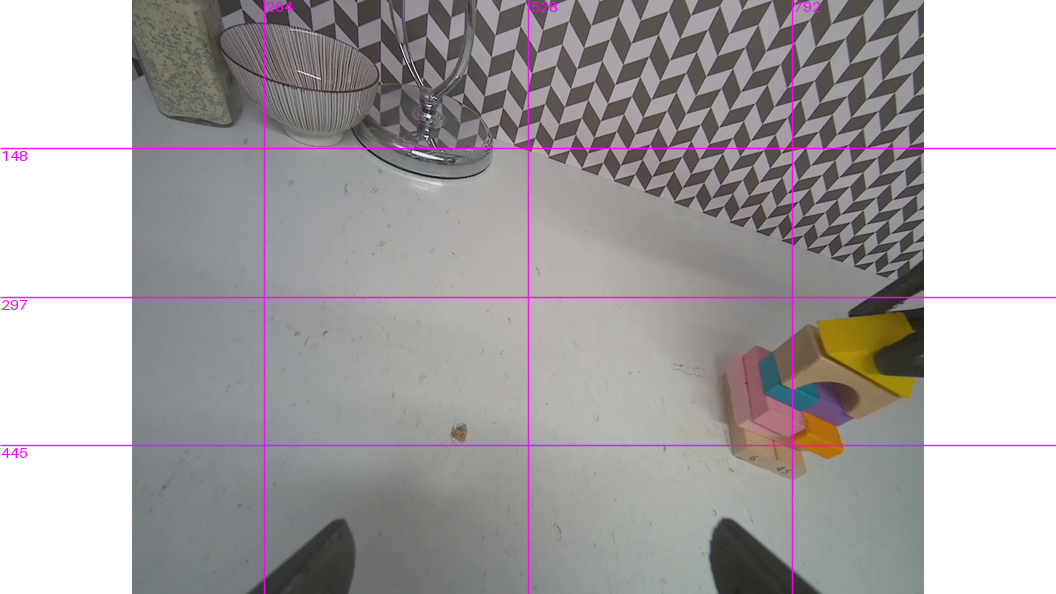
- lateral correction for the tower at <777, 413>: right: 18 cm
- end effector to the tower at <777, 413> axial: 14 cm
